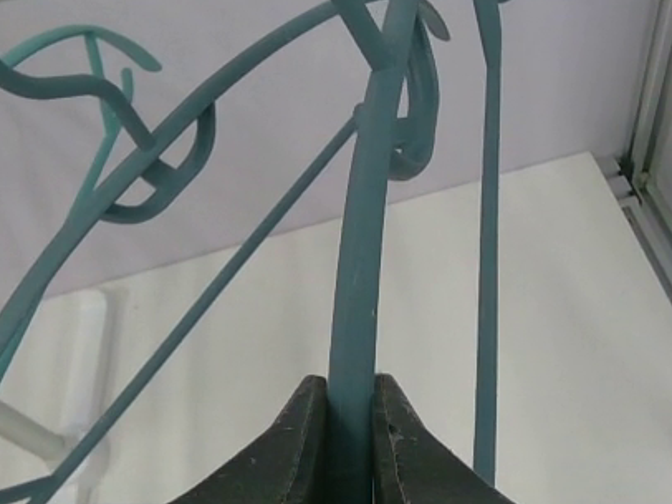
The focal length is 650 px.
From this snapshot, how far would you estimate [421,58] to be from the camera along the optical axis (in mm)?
194

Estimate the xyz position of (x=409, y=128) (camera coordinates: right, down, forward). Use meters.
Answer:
(0.022, -0.035, 0.191)

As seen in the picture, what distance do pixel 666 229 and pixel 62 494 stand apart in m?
0.631

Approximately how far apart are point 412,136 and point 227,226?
1.731 feet

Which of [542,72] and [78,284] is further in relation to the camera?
[78,284]

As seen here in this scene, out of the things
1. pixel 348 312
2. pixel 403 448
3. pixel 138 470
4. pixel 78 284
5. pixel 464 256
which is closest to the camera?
pixel 403 448

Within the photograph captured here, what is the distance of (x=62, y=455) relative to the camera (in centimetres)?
57.6

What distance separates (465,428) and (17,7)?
47.3 cm

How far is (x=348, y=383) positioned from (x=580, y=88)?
583 mm

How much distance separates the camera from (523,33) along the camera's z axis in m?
0.565

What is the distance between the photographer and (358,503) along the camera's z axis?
0.109 meters

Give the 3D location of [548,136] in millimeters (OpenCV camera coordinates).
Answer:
(220, -118, 669)

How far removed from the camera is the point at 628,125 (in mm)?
672

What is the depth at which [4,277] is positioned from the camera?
70.7 cm

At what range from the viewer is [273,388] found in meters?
0.611

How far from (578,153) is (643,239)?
0.120m

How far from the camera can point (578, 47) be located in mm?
585

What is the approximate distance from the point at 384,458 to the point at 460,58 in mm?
530

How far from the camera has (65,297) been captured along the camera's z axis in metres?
0.740

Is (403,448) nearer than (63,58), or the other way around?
(403,448)

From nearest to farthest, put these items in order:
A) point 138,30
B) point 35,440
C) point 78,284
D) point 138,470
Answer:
point 138,30 → point 35,440 → point 138,470 → point 78,284

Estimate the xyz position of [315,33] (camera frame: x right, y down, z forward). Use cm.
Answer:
(-1.6, -17.3, 53.3)

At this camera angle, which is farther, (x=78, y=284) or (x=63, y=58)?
(x=78, y=284)
